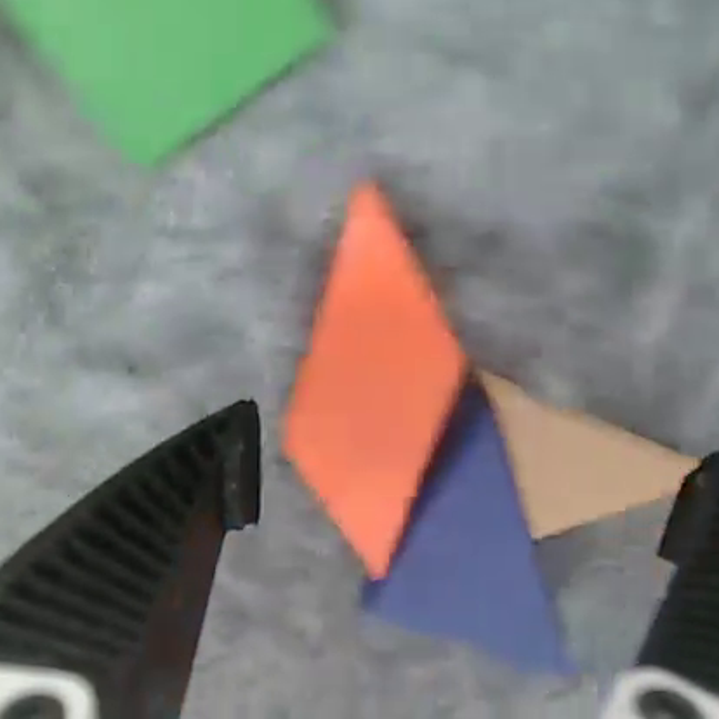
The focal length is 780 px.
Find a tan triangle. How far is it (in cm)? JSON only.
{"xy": [582, 468], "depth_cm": 14.7}
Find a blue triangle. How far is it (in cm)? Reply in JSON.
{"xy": [462, 580], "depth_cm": 15.4}
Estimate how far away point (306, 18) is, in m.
0.113
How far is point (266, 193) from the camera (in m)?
0.131
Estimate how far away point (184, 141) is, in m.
0.120
